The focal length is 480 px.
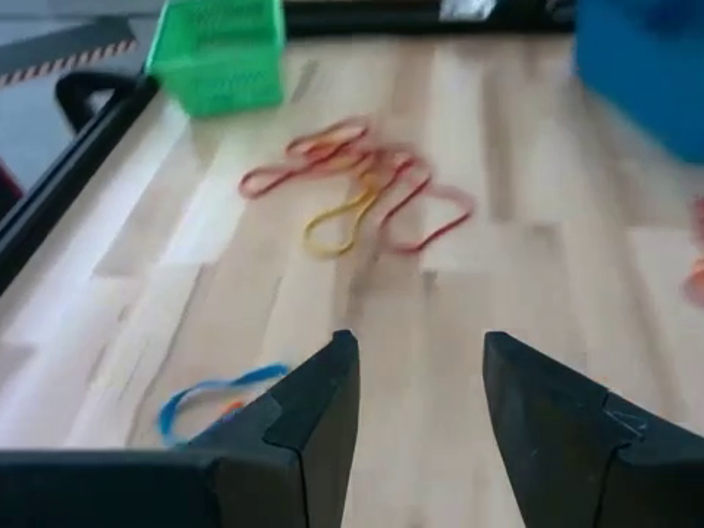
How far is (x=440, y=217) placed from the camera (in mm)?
324

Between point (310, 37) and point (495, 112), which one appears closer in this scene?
point (495, 112)

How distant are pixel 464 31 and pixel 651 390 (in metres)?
0.410

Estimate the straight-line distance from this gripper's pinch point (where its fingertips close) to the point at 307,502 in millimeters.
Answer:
53

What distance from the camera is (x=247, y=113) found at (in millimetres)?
437

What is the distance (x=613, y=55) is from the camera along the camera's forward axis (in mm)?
370

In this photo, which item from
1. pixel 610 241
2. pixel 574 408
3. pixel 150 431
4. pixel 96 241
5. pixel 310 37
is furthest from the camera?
pixel 310 37

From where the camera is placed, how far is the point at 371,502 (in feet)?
0.693

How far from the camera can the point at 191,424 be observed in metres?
0.246

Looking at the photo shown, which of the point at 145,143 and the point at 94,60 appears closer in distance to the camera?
the point at 145,143

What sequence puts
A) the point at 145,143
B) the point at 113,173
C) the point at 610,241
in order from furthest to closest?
the point at 145,143, the point at 113,173, the point at 610,241

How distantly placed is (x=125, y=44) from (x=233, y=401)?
2.864m

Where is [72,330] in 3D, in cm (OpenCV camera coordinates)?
(-16.8, 4.0, 29.4)

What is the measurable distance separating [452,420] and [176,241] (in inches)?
8.72

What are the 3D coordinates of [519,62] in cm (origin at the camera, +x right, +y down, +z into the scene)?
(16.3, -19.5, 45.1)

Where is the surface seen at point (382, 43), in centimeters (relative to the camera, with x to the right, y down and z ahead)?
(3.2, -23.3, 50.2)

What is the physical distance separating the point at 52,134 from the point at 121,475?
95.52 inches

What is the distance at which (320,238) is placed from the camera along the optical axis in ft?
1.062

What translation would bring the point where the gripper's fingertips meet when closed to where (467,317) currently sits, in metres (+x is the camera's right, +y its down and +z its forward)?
(0.050, 0.011, 0.161)

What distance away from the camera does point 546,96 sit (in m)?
0.409

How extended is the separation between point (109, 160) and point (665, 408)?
1.418ft

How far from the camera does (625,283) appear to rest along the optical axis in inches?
10.69

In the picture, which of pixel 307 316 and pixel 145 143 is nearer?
pixel 307 316

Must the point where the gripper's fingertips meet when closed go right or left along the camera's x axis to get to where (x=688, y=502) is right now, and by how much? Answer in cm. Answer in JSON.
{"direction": "right", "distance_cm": 1.6}

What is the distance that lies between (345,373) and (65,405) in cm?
24.0

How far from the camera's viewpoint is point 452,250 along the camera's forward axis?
30.4cm

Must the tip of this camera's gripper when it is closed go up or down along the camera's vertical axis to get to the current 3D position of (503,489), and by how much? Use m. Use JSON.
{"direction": "down", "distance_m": 0.081}
